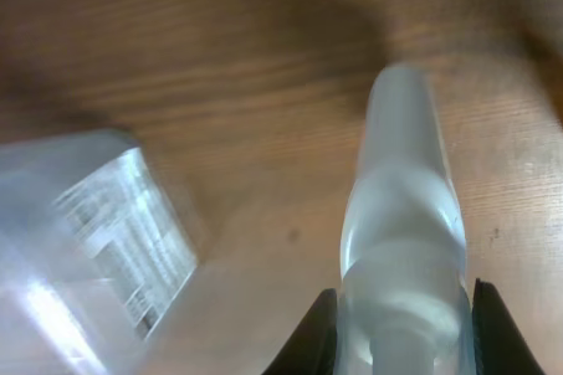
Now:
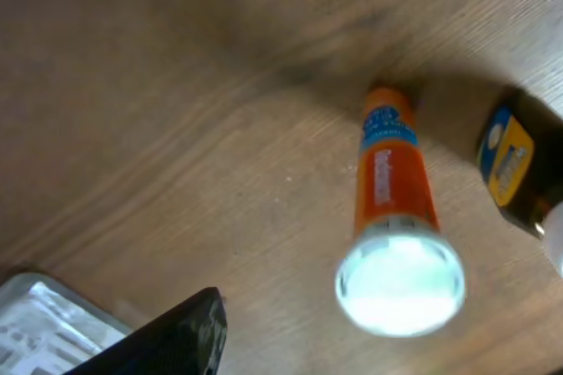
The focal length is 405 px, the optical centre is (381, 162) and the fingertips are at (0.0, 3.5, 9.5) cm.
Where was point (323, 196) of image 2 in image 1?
[476, 177]
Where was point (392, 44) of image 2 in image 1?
out of view
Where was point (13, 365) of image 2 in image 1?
[94, 228]
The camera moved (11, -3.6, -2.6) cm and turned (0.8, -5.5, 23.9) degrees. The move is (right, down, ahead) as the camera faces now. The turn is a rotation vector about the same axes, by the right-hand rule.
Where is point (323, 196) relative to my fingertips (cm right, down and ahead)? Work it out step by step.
In image 1: (476, 177)
Lens distortion: small
Corrected for the turn = (476, 177) rotated by (-0.8, 5.5, -23.9) degrees = (516, 134)
Shift in x = 516 - 323 = 193 px
Pixels from centre = 516 - 381 = 135 px
Depth = (focal length * move right - pixels from centre * move ahead) / shift = (405 * 11 - 135 * (-2.6)) / 193 = (4455 - (-351)) / 193 = 4806 / 193 = 24.9 cm
Right of the camera = (x - centre x) * depth / focal length = (323 - 381) * 24.9 / 405 = -3.6 cm
Down from the camera = (y - centre y) * depth / focal length = (196 - 162) * 24.9 / 405 = 2.1 cm
Offset = (right, down, depth) - fingertips = (-3.6, 2.1, 24.9) - (0.0, 3.5, 9.5) = (-3.6, -1.4, 15.4) cm
If I closed now, would that point be between the fingertips? no
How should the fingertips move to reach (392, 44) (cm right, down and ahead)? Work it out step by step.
In image 1: out of view, so can't triangulate
Depth by eye: about 20.9 cm
Right of the camera = (x - centre x) * depth / focal length = (392 - 381) * 20.9 / 405 = 0.6 cm
Down from the camera = (y - centre y) * depth / focal length = (44 - 162) * 20.9 / 405 = -6.1 cm
Offset = (right, down, depth) - fingertips = (0.6, -6.1, 20.9) - (0.0, 3.5, 9.5) = (0.6, -9.6, 11.4) cm
If I closed now, would that point be between the fingertips? no
